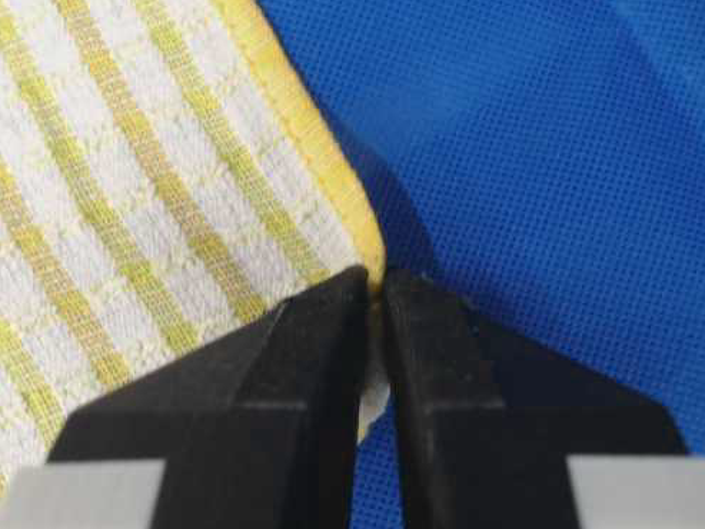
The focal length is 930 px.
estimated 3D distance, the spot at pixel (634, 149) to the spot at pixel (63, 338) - 10.4 cm
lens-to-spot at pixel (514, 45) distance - 15.9 cm
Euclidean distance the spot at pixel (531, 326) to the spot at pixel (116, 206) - 7.6 cm
